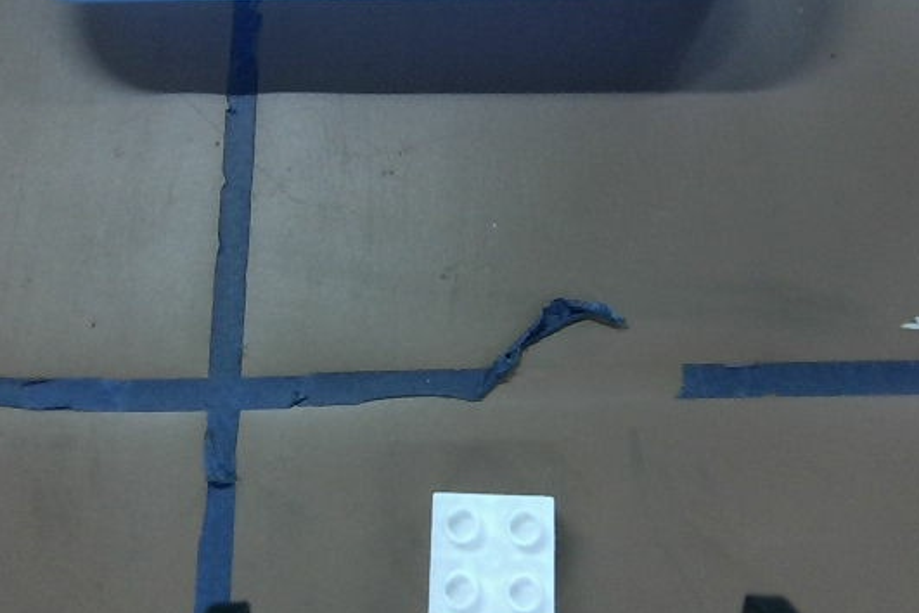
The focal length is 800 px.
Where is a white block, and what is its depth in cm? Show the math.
Location: (492, 544)
Opposite edges: (432, 557), (554, 561)
Size in the image = √((554 - 432)² + (561 - 557)²) = 122 px
Real size ≈ 3.1 cm
Distance from the camera = focal length × real size / size in the image = 800 × 3.1 / 122 = 20.3 cm
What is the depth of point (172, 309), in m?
0.25
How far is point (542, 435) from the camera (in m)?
0.23
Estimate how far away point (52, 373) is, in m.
0.24
